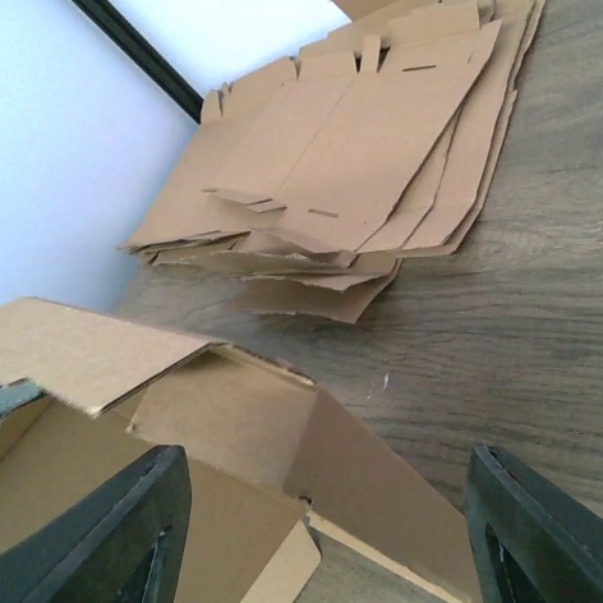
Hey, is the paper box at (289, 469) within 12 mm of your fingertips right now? no
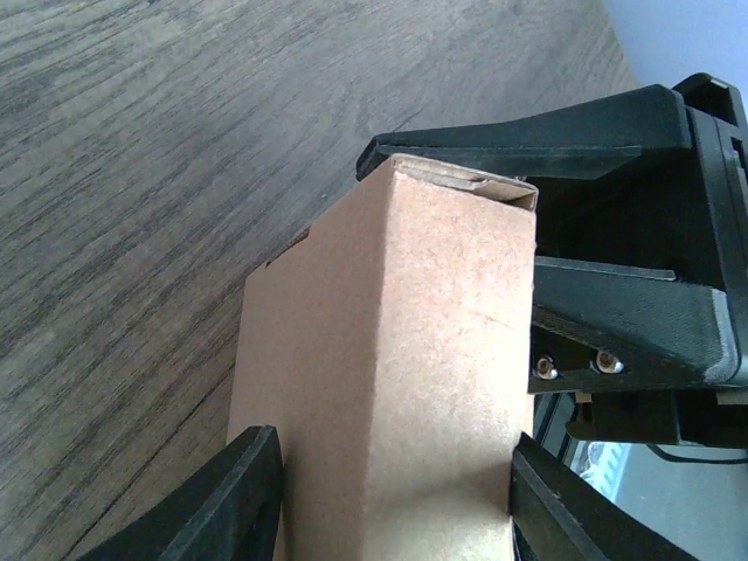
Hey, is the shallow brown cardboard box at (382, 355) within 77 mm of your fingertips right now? yes
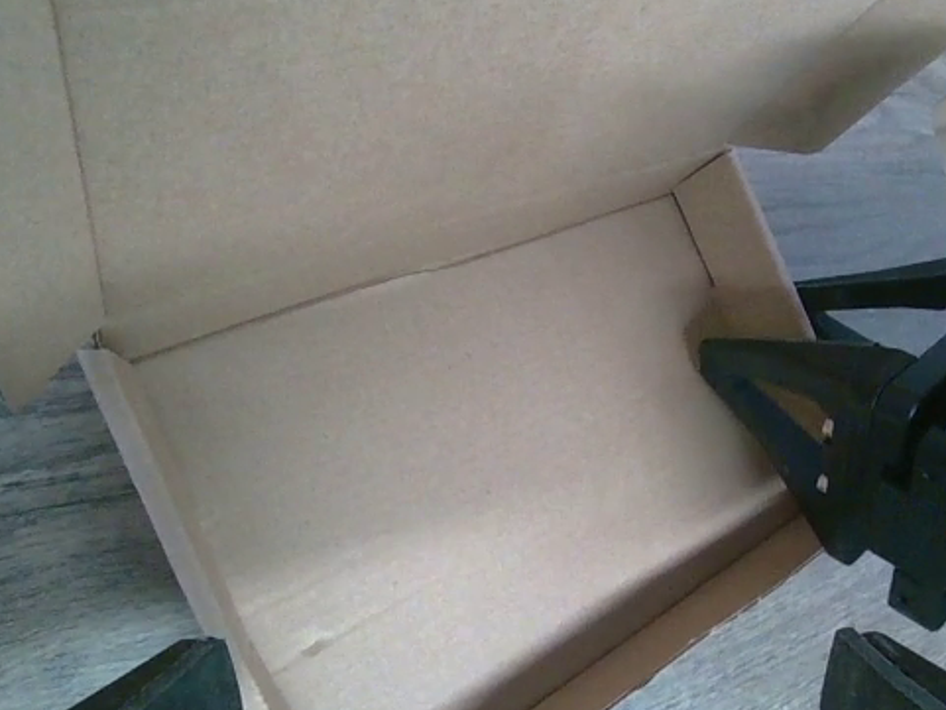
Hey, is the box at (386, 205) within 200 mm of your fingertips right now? yes
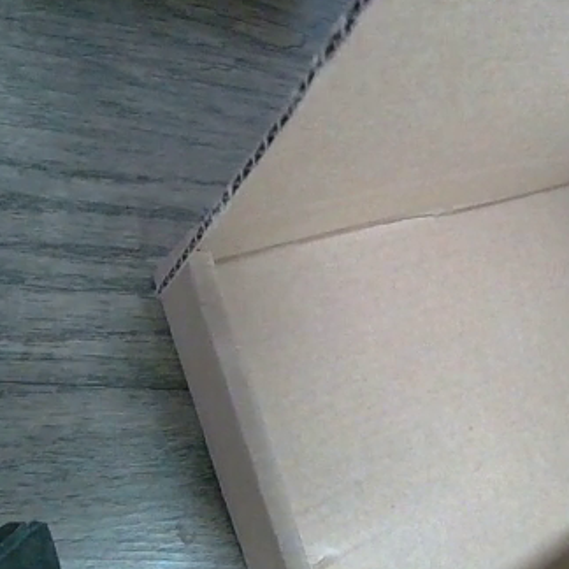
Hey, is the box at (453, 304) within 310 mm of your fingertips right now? yes
